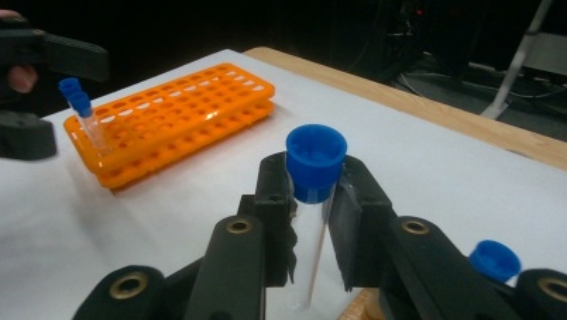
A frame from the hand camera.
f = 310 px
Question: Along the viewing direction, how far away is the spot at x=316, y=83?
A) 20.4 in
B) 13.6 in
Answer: A

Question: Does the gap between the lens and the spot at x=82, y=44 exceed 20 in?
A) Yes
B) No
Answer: B

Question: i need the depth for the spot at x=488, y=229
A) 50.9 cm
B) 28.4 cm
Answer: B

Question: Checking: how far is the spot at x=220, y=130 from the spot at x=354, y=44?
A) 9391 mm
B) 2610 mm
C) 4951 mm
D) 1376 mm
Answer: D

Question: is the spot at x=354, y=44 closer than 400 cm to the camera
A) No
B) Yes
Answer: B

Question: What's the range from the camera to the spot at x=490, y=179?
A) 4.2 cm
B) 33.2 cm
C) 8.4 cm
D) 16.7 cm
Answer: B

